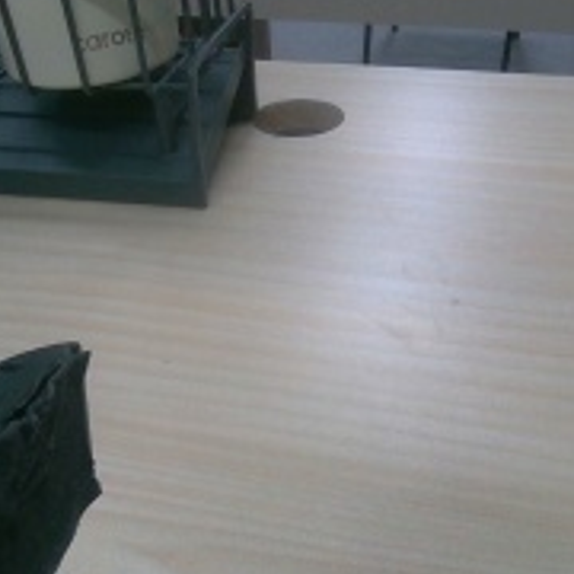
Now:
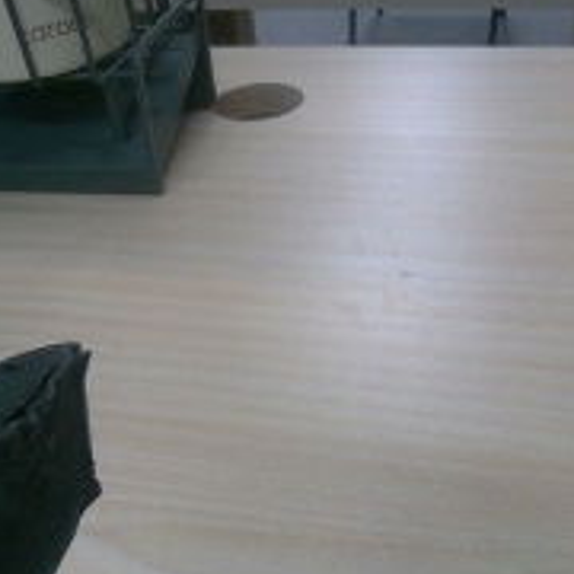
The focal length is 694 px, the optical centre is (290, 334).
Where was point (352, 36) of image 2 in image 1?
[366, 51]
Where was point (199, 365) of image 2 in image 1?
[250, 384]
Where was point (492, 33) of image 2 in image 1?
[505, 55]
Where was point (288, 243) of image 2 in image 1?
[335, 264]
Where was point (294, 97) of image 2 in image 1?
[335, 115]
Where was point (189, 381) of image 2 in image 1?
[241, 400]
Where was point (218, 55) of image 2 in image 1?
[261, 69]
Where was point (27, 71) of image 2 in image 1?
[79, 79]
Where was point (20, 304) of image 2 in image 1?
[66, 313]
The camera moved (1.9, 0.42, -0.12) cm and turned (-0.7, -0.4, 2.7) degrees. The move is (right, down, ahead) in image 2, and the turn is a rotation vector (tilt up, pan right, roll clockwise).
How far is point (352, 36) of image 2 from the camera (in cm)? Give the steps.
Match in image 1: (366, 51)
Lens distortion: small
Corrected for the turn = (366, 51) rotated by (0.7, 0.4, -2.7) degrees = (358, 37)
Disparity in x = 358 - 352 = 6 px, too small to triangulate
Estimated depth ≈ 213.0 cm
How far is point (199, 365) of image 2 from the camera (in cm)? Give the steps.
Match in image 1: (250, 384)
Lens distortion: small
Corrected for the turn = (250, 384) rotated by (0.7, 0.4, -2.7) degrees = (257, 377)
Disparity in x = 257 - 199 = 58 px
Pixels from centre = 257 - 290 = -33 px
Depth = (focal length * move right - pixels from centre * move ahead) / disparity = (694 * 1.9 - (-33) * (-0.12)) / 58 = (1318.6 - 3.96) / 58 = 1314.64 / 58 = 22.7 cm
